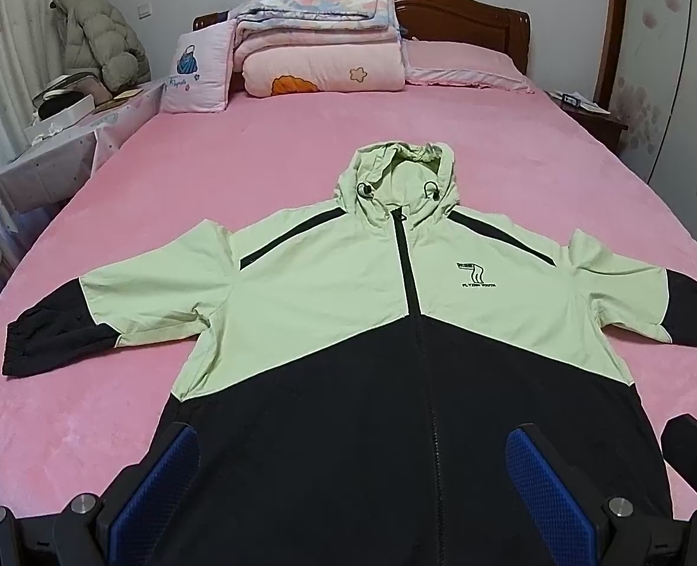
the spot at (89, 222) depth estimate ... 28.2 inches
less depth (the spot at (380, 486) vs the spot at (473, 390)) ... The spot at (380, 486)
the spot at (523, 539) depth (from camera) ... 9.3 inches
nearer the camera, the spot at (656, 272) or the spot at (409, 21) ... The spot at (656, 272)
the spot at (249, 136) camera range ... 38.5 inches
